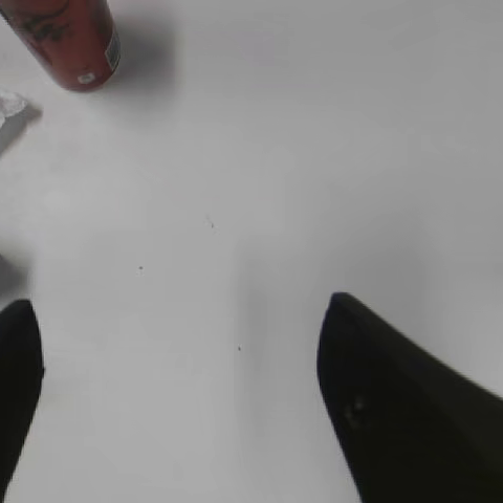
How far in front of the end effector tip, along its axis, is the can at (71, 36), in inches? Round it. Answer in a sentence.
To be level with the can at (71, 36), the gripper must still advance 8 inches.

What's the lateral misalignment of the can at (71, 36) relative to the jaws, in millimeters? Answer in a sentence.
The arm's lateral step to align the jaws with the can at (71, 36) is 56 millimeters to the left.

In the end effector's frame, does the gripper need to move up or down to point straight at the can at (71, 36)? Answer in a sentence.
In the gripper's frame, the vertical direction toward the can at (71, 36) is up.

